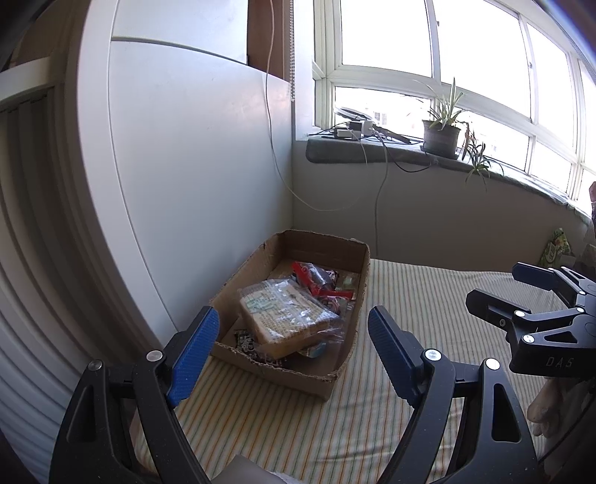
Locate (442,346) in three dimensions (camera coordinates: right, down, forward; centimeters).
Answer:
(21.6, 14.4, 25.8)

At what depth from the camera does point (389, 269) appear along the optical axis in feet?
1.36

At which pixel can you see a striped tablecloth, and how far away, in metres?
(410, 298), 0.348 metres

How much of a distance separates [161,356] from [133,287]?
18.3 cm

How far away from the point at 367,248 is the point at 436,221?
1.597ft

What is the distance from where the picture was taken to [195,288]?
0.34 metres

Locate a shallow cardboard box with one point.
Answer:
(298, 372)

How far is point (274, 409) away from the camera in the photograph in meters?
0.20

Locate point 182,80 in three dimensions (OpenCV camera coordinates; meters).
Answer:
(-0.145, -0.217, 0.214)

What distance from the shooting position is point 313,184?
75.5 cm

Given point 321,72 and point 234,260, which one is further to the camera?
point 321,72

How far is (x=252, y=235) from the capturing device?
0.53 meters

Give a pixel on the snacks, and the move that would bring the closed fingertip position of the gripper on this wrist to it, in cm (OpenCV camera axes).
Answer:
[324, 286], offset (4.3, 1.9, 17.9)

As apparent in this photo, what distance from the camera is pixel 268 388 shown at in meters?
0.23

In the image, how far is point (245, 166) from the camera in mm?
441

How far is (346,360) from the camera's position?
7.69 inches

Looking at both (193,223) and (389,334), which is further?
(193,223)

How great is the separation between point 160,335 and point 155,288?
0.06 meters

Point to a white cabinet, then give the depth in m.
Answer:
(185, 149), 0.263 m

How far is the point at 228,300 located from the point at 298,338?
11.7cm

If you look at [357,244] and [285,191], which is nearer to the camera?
[357,244]
